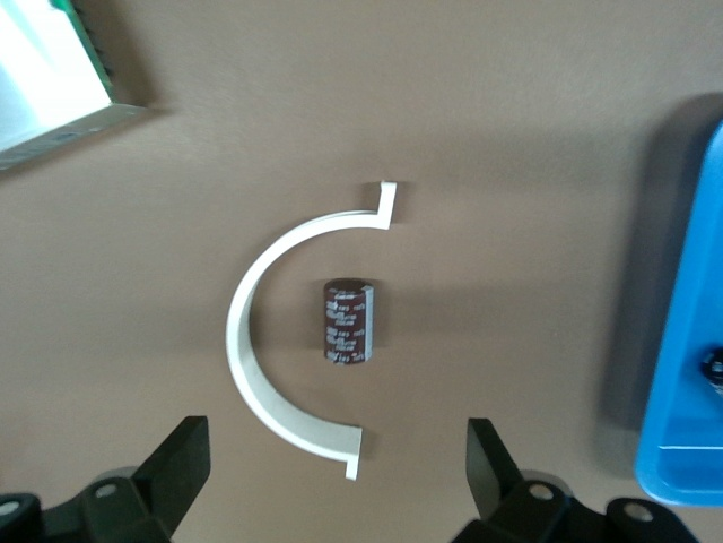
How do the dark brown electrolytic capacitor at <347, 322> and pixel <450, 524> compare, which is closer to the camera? the dark brown electrolytic capacitor at <347, 322>
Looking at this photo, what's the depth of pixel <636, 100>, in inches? approximately 9.6 inches
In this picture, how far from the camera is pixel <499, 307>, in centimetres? approximately 28.3 centimetres
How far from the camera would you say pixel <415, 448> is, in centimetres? approximately 31.8 centimetres
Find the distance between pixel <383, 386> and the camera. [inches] approximately 11.9 inches
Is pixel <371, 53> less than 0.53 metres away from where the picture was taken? yep
